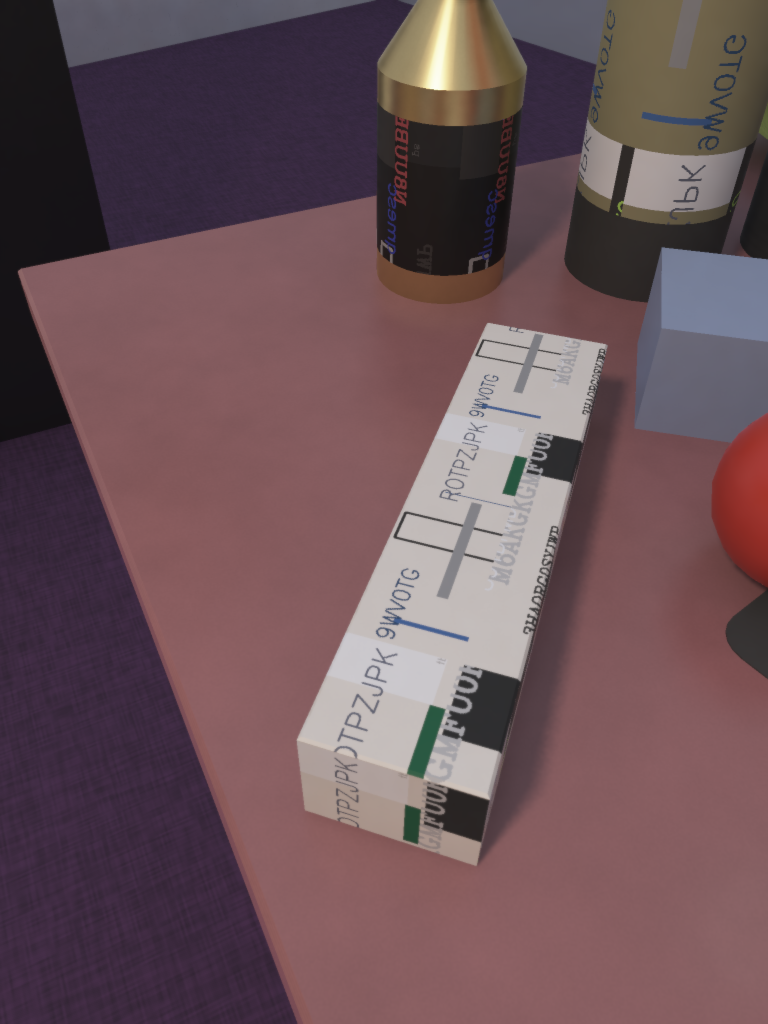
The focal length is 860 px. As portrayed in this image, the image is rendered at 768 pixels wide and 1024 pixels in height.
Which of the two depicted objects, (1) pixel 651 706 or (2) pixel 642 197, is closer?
(1) pixel 651 706

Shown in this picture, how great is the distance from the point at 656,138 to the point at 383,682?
0.910 ft

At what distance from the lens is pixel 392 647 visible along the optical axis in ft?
0.728

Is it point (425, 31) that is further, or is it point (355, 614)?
point (425, 31)

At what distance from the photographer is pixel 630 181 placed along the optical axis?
382 millimetres

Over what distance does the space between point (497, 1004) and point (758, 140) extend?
55.9 centimetres

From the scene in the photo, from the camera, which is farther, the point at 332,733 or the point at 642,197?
the point at 642,197

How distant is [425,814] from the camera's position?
0.207 metres

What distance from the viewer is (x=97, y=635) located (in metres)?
1.248

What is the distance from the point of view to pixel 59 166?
130.2cm

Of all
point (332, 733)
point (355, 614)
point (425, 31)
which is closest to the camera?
point (332, 733)

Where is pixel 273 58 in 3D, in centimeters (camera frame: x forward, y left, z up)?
(313.1, 40.4, 165.8)

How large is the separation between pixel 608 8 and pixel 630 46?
0.079ft

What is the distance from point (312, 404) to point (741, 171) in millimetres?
220

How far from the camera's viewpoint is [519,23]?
3.287 metres

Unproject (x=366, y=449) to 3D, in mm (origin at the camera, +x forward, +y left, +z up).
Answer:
(335, 7, 24)

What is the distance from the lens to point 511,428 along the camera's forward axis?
0.941 ft

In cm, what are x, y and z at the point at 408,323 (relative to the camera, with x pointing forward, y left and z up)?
(40.1, -1.1, 8.8)

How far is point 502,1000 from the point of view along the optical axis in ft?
0.643

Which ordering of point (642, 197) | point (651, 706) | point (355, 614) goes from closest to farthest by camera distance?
point (355, 614)
point (651, 706)
point (642, 197)

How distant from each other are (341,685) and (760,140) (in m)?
0.522

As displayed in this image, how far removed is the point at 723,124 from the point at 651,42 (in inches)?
1.81

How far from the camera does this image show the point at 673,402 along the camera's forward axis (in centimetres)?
33.4
